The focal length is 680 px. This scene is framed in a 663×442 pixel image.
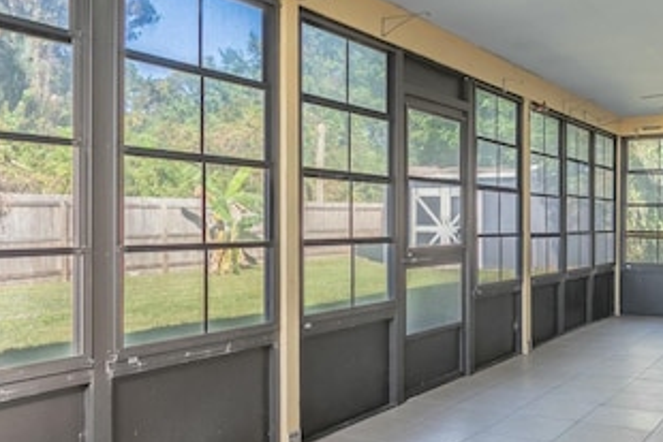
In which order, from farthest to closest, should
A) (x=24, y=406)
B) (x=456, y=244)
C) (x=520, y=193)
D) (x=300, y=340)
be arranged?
(x=520, y=193), (x=456, y=244), (x=300, y=340), (x=24, y=406)

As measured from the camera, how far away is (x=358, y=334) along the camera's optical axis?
466 centimetres

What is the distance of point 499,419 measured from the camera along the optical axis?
4471 millimetres

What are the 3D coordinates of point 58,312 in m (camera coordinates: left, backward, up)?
(1.12, -3.09, -0.39)

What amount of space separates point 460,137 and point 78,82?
3421mm

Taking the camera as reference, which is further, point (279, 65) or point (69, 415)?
point (279, 65)

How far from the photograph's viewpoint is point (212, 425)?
3694mm

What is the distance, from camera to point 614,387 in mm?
5152

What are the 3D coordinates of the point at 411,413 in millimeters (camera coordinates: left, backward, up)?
(-577, -4734, -1352)

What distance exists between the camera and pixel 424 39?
204 inches

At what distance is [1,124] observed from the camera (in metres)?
2.89

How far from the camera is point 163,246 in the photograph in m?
3.44

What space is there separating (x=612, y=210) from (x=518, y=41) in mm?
4565

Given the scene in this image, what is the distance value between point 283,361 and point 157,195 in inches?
48.6

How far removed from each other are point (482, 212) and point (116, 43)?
3.71 m

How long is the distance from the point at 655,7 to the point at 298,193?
9.36 ft

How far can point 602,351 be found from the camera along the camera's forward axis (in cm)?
663

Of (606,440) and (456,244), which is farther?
(456,244)

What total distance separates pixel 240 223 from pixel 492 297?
3.23 metres

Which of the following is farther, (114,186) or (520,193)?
(520,193)

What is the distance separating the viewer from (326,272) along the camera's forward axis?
4363 millimetres

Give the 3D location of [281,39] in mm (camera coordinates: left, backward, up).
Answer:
(266, -4004, 1041)

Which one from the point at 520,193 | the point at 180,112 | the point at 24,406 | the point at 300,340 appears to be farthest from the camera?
the point at 520,193
